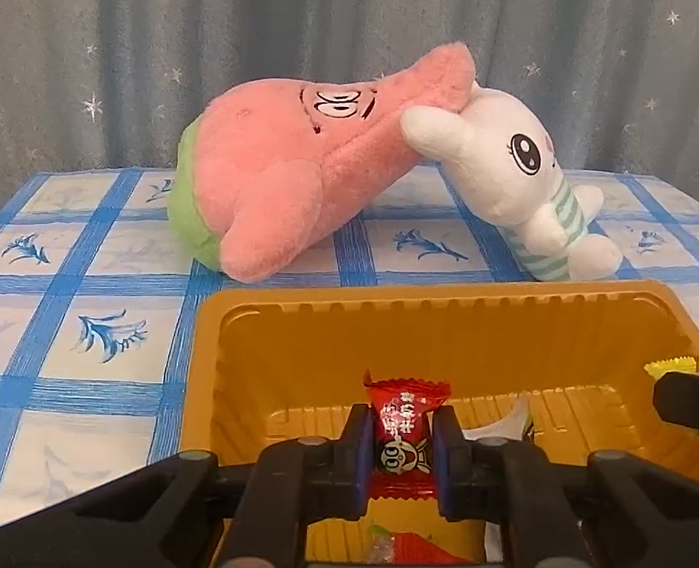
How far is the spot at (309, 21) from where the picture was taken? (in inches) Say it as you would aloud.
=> twenty-three inches
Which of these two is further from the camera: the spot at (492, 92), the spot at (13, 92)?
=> the spot at (13, 92)
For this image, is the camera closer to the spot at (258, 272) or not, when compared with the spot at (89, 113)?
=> yes
